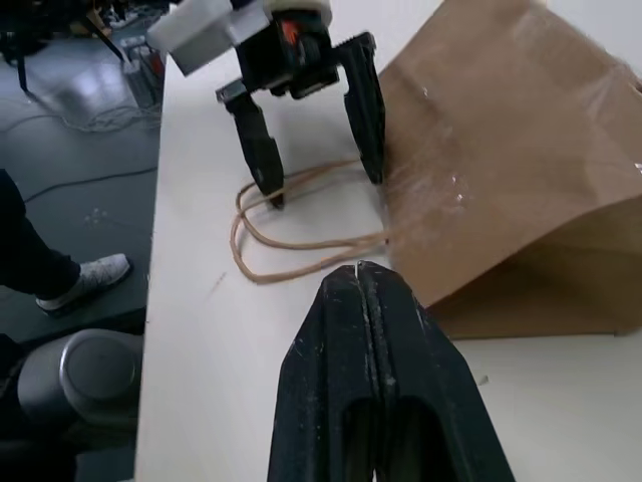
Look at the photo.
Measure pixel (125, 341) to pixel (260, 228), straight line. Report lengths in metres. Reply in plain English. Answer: Around 0.218 m.
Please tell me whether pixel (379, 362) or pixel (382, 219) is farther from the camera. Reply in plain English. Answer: Pixel (382, 219), by depth.
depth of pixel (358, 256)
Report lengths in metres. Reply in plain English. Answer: Pixel (358, 256) sits about 0.224 m away.
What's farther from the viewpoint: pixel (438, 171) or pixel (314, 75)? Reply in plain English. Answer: The more distant is pixel (314, 75).
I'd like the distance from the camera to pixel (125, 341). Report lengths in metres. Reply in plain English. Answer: Maybe 0.371 m.
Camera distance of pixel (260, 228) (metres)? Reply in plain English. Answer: Approximately 0.246 m.
